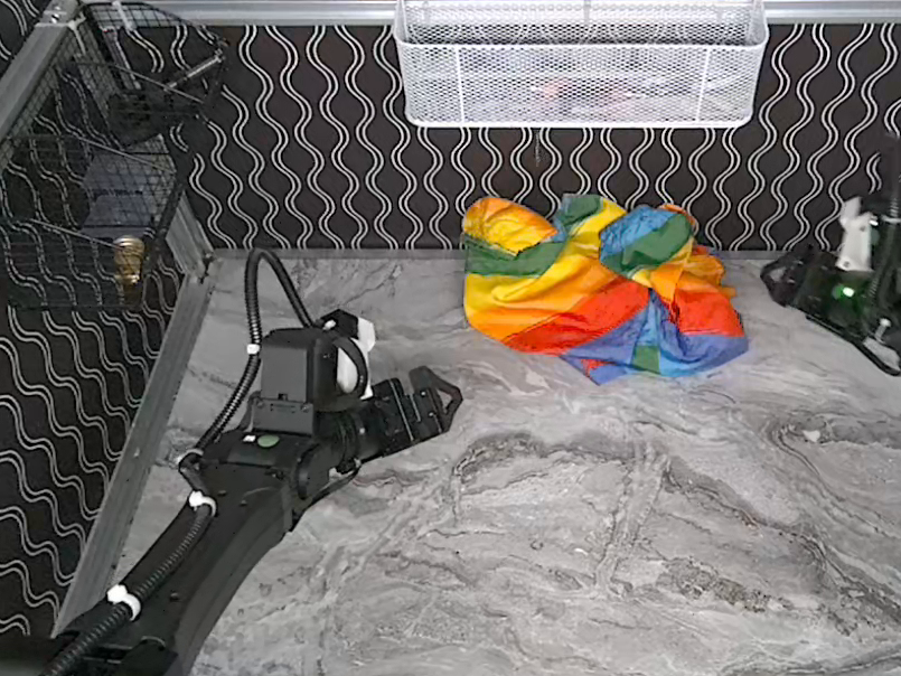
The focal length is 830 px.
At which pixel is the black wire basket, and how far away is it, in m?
(66, 206), 0.945 m
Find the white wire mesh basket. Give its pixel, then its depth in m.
(573, 56), 0.616 m
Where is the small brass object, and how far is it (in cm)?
(127, 249), 82.7 cm
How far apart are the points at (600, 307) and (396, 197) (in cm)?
34.4
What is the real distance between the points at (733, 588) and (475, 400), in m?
0.39
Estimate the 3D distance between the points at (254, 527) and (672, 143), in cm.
77.6
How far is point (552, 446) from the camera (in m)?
1.02
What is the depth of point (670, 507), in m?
0.97
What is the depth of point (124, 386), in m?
1.07
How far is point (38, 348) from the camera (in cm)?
89.7
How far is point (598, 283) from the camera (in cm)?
111.0
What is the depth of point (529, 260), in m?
1.12
